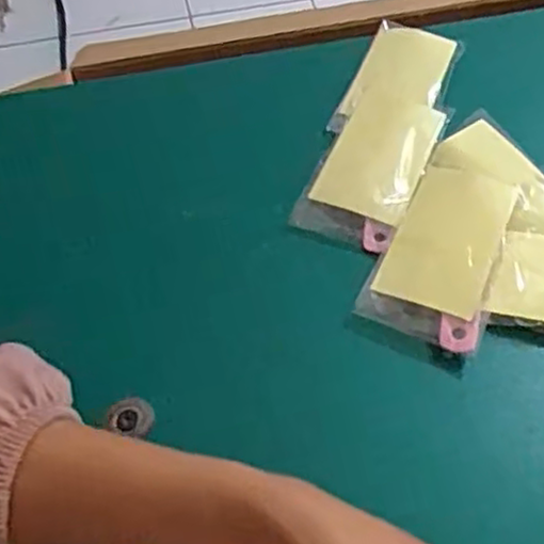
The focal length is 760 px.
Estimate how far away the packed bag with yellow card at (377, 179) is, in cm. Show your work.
Endpoints: (402, 103), (334, 239)
True size ~ 9.8 cm
Apparent size = sqrt((402 - 334)**2 + (239 - 103)**2) = 152 px
Depth = focal length * true size / apparent size = 760 * 9.8 / 152 = 49.0 cm
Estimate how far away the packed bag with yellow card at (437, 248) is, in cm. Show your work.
Endpoints: (478, 172), (410, 333)
True size ~ 10.2 cm
Apparent size = sqrt((478 - 410)**2 + (333 - 172)**2) = 175 px
Depth = focal length * true size / apparent size = 760 * 10.2 / 175 = 44.3 cm
